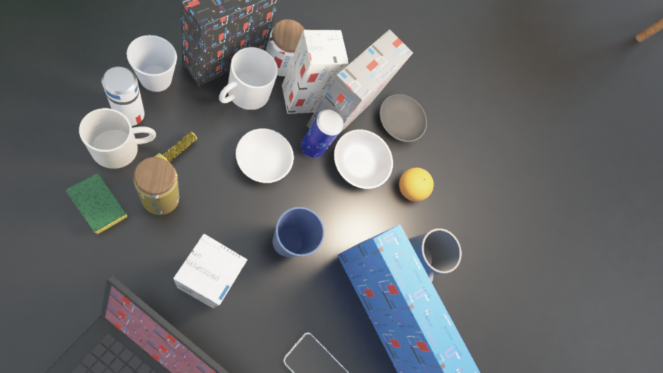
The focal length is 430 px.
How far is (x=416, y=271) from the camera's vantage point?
0.71 meters

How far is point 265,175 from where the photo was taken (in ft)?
2.85

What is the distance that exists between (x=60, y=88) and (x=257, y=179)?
1.326 ft

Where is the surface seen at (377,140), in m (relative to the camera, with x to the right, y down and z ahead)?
(0.103, -0.101, 0.947)

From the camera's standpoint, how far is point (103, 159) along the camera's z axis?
29.38 inches

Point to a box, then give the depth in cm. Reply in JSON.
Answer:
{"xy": [209, 271], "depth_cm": 60.4}

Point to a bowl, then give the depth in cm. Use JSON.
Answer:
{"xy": [264, 155], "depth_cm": 88.3}

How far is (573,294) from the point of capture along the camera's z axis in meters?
1.02

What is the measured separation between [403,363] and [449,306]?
18.4cm

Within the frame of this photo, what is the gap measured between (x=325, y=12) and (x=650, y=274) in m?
1.07

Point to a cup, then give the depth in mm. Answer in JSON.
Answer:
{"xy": [152, 61], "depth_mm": 857}

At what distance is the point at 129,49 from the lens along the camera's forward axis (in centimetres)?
78.0

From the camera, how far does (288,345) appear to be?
795 mm

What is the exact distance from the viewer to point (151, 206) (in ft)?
2.41

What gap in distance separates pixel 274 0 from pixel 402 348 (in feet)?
2.22

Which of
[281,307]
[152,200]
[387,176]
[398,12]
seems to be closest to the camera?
[152,200]

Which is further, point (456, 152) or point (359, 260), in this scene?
point (456, 152)

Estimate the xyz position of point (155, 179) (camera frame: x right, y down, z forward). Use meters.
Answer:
(-0.275, -0.011, 0.667)

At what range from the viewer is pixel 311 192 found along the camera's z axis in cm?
89.6
